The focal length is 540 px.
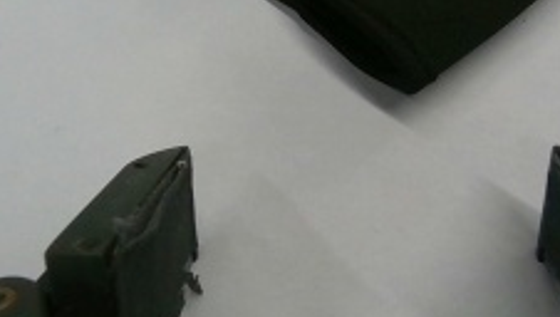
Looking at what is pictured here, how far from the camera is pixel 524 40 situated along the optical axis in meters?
0.128

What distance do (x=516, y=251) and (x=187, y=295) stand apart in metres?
0.065

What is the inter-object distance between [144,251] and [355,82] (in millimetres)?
71

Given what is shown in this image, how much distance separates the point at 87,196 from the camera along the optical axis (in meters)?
0.116

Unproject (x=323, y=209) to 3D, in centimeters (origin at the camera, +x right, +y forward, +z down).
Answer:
(0.9, 11.1, 1.0)

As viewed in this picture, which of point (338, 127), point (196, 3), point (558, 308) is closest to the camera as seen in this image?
point (558, 308)

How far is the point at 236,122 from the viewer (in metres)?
0.123

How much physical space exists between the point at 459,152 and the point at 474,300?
0.032 meters

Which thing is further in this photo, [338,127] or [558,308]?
[338,127]

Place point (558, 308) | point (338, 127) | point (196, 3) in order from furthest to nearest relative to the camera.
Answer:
point (196, 3) > point (338, 127) > point (558, 308)

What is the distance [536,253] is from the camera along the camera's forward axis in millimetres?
103

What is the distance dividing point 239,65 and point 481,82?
58mm

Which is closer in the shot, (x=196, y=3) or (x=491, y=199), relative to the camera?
(x=491, y=199)

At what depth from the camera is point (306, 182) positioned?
114mm

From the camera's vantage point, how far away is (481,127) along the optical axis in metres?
0.117

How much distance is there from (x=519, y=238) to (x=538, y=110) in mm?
32

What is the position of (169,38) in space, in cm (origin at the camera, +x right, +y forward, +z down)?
(-2.7, 13.6, -3.0)

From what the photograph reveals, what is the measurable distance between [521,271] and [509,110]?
1.48 inches

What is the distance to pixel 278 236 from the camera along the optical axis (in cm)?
10.9

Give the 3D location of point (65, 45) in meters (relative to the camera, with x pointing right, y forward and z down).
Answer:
(-0.053, 0.137, -0.028)

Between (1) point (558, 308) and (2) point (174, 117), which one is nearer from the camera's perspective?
(1) point (558, 308)

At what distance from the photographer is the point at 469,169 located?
11.3 centimetres

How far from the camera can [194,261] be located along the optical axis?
0.108m
